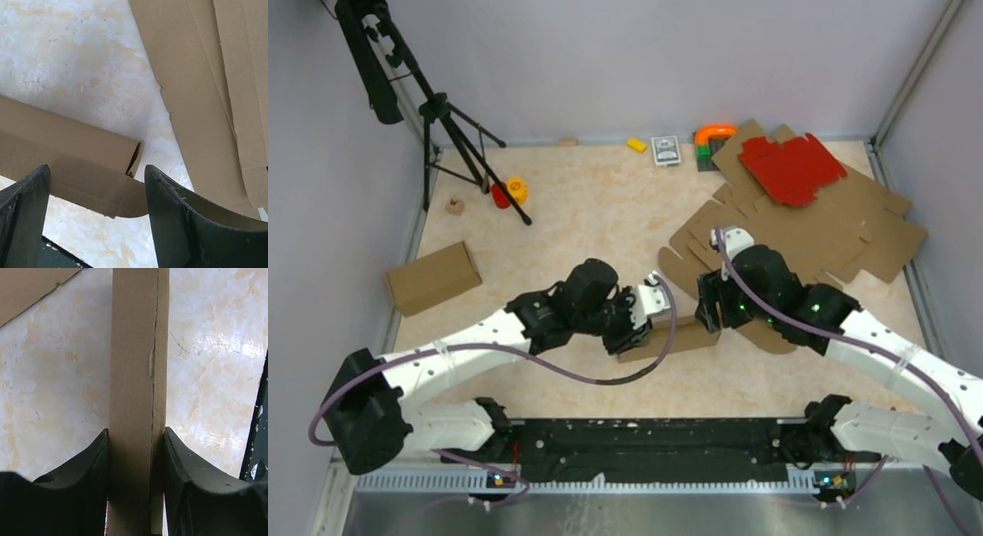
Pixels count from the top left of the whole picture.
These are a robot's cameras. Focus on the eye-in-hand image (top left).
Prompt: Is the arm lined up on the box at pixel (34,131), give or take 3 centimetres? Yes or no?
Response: no

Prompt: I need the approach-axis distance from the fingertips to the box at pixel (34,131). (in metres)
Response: 0.046 metres

